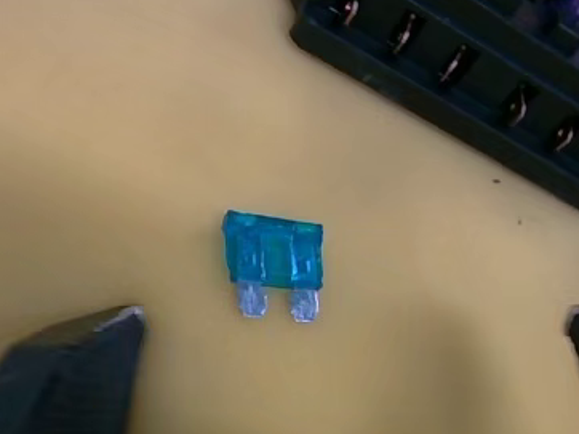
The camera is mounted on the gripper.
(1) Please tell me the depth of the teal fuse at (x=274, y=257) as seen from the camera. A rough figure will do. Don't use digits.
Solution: eleven centimetres
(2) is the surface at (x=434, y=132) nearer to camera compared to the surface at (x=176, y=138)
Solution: no
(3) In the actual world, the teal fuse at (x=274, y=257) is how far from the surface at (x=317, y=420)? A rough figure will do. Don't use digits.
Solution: three centimetres
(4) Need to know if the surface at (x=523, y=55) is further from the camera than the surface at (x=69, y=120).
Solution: yes
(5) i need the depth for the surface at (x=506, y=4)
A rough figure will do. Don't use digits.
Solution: fifteen centimetres
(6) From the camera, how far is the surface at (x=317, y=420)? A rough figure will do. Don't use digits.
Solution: ten centimetres
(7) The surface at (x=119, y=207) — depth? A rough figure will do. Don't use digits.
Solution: eleven centimetres
